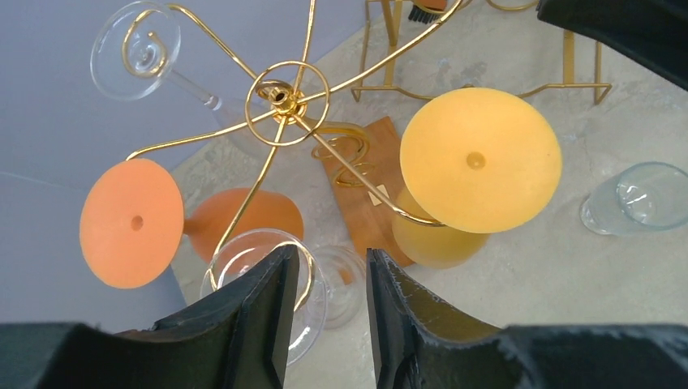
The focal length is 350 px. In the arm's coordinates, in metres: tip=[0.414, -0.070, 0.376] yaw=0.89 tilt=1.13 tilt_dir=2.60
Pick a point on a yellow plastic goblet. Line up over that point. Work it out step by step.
Yellow plastic goblet: at (479, 158)
Spot straight below the gripper: (415, 280)
Error right in the picture ≈ 0.065 m
Error up in the picture ≈ 0.048 m
Picture right, in the arm's axes = (cos(yaw), sin(yaw)) = (cos(0.89), sin(0.89)) = (0.629, 0.777)
Picture up, in the arm's axes = (-sin(yaw), cos(yaw)) = (-0.777, 0.629)
Move = error right × picture right + error up × picture up = 0.065 × (0.629, 0.777) + 0.048 × (-0.777, 0.629) = (0.004, 0.081) m
Goal = tip + move = (0.414, -0.070) + (0.004, 0.081) = (0.418, 0.011) m
Length of the move = √(0.004² + 0.081²) = 0.081 m
Already lined up (within 0.02 m)? 0.081 ≥ 0.02, so no
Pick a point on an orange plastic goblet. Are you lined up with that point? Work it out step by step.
Orange plastic goblet: at (131, 220)
Spot straight below the gripper: (415, 280)
Error right in the picture ≈ -0.135 m
Error up in the picture ≈ 0.025 m
Picture right, in the arm's axes = (cos(yaw), sin(yaw)) = (cos(0.89), sin(0.89)) = (0.629, 0.777)
Picture up, in the arm's axes = (-sin(yaw), cos(yaw)) = (-0.777, 0.629)
Move = error right × picture right + error up × picture up = -0.135 × (0.629, 0.777) + 0.025 × (-0.777, 0.629) = (-0.104, -0.089) m
Goal = tip + move = (0.414, -0.070) + (-0.104, -0.089) = (0.310, -0.159) m
Length of the move = √((-0.104)² + (-0.089)²) = 0.137 m
Lined up (within 0.02 m)? 0.137 ≥ 0.02, so no
